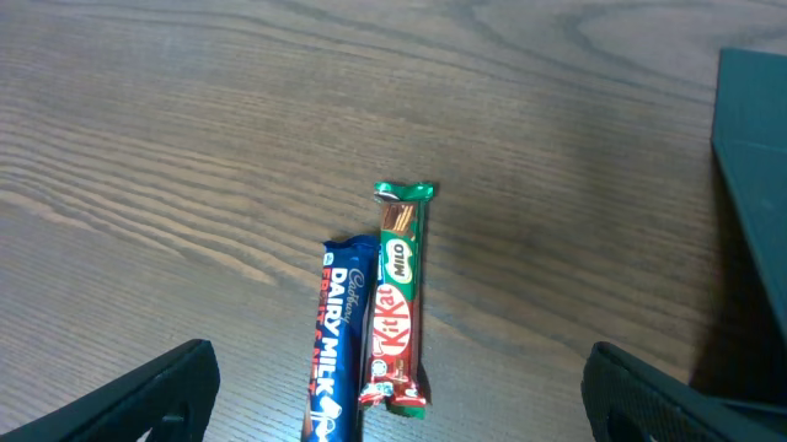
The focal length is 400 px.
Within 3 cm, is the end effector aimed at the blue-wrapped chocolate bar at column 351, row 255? no
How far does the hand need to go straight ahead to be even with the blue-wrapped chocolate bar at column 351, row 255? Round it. 6 in
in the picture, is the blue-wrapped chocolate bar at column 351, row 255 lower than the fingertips no
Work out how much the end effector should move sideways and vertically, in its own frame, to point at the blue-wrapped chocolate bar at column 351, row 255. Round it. left: 1 in, down: 2 in
